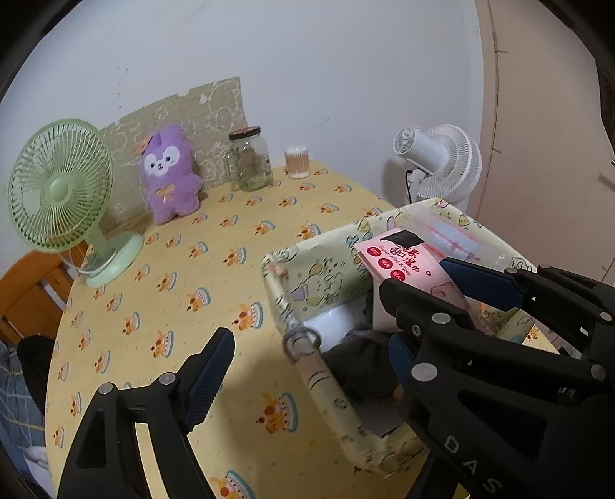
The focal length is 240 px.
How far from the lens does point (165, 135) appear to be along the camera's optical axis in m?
0.401

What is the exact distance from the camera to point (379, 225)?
19.8cm

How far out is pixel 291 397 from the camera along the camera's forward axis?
18.6 centimetres

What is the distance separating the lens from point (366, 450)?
0.076m

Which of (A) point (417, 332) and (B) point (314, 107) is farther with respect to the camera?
(B) point (314, 107)

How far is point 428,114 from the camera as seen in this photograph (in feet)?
2.206

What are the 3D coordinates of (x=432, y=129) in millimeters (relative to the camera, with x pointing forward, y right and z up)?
(611, 406, 462)

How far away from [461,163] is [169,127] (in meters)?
0.766

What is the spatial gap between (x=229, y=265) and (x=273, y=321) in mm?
123

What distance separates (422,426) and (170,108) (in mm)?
650

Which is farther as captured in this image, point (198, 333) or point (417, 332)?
point (198, 333)

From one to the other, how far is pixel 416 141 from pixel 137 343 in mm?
736

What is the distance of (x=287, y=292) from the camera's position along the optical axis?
0.193 meters

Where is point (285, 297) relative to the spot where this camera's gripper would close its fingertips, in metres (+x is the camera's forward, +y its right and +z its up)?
(0.011, -0.015, 0.017)

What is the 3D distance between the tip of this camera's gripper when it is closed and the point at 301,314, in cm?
8.8

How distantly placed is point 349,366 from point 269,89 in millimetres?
619

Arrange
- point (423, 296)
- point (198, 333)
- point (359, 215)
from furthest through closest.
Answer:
point (359, 215) > point (198, 333) > point (423, 296)

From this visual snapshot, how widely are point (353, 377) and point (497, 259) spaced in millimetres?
160

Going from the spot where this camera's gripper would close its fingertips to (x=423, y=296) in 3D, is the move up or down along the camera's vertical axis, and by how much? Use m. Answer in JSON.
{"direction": "up", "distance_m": 0.023}

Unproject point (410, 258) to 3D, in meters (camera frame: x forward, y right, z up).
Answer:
(0.128, 0.058, 0.006)

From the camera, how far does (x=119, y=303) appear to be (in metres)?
0.291

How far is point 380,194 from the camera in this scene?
0.824 metres

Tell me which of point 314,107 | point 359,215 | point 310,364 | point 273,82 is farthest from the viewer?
point 314,107

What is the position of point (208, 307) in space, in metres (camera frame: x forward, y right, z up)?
(0.273, -0.126, -0.048)

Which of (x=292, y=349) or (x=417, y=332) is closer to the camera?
(x=417, y=332)

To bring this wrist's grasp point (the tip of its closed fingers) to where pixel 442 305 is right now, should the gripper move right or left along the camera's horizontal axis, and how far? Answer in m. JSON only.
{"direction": "right", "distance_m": 0.051}

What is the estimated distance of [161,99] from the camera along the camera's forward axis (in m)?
0.364
